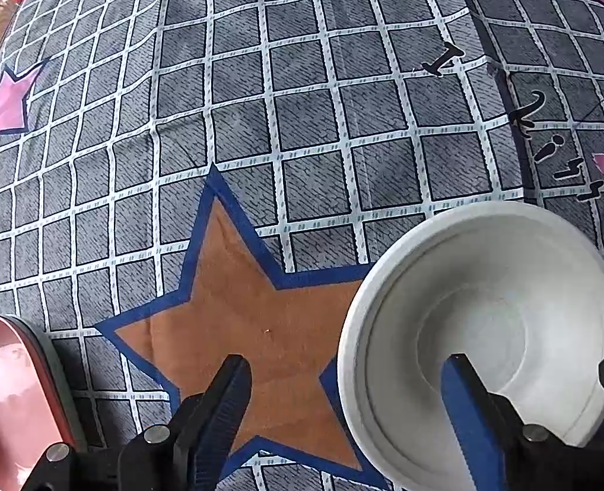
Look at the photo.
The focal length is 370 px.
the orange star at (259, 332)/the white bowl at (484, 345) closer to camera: the white bowl
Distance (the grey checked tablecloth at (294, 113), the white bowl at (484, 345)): 17.4 cm
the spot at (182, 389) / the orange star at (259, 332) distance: 6.5 cm
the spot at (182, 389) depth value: 20.8 cm
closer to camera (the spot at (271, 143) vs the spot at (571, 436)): the spot at (571, 436)
